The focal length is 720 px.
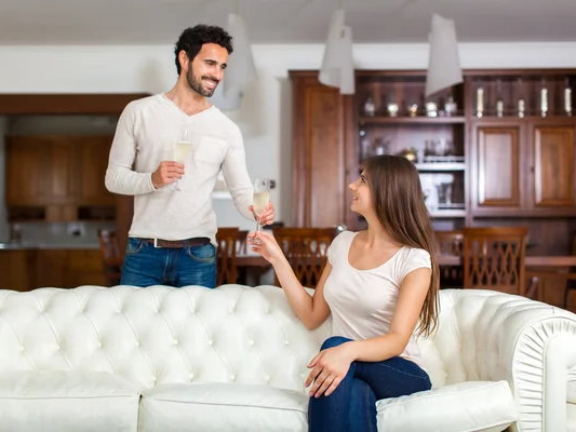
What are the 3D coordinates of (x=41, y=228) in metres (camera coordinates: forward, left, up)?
(8.71, 2.98, -0.15)

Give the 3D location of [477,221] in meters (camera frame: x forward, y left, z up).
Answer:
(6.38, -1.66, -0.05)

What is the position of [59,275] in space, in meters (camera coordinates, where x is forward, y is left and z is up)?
(7.81, 2.47, -0.65)

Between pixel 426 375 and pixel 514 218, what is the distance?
184 inches

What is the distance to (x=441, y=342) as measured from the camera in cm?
241

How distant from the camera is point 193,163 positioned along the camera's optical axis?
2569mm

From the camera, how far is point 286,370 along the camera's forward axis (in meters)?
2.39

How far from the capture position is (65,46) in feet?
21.3

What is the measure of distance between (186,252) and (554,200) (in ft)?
14.9

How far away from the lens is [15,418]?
204 centimetres

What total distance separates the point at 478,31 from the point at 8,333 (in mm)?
4833

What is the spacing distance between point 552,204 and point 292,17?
2.73 metres

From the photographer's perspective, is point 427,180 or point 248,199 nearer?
point 248,199

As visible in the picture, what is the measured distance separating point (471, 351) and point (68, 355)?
1318 mm

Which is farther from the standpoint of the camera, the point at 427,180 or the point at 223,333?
the point at 427,180

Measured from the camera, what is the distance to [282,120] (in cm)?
654

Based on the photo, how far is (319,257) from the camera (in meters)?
4.26

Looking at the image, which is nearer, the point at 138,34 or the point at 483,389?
the point at 483,389

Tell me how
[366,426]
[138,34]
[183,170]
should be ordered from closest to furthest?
[366,426], [183,170], [138,34]

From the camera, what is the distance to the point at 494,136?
6219mm

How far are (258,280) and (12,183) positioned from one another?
13.6 ft

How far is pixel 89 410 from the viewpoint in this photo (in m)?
2.06

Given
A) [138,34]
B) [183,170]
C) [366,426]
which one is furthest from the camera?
[138,34]
